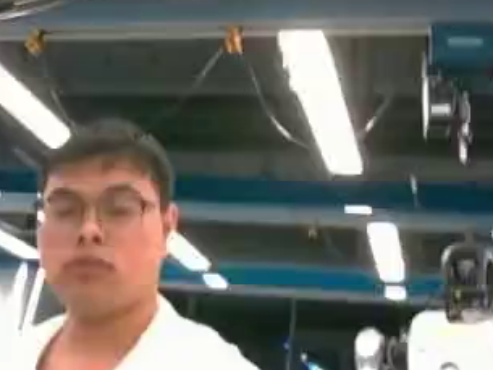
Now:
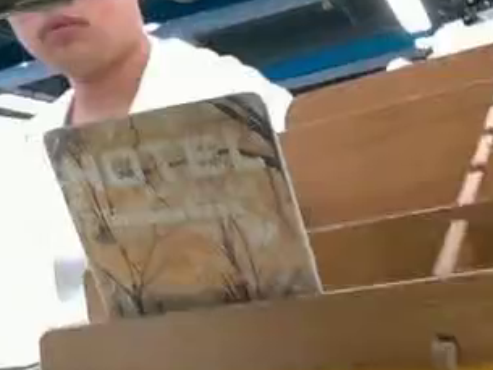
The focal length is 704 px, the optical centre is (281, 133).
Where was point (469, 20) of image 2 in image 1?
[453, 316]
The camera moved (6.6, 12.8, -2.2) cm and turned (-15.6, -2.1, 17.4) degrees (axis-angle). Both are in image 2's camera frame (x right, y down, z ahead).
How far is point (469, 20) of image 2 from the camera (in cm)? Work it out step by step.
Match in image 1: (453, 316)
Lens distortion: small
Corrected for the turn = (453, 316) rotated by (15.6, 2.1, -17.4) degrees = (494, 62)
Disparity in y = 62 - 20 = 42 px
Pixels from centre = 62 - 133 = -71 px
Depth = (focal length · move down - pixels from centre · move ahead) / disparity = (704 · 12.8 - (-71) · (-2.2)) / 42 = (9011.2 - 156.2) / 42 = 8855 / 42 = 210.8 cm
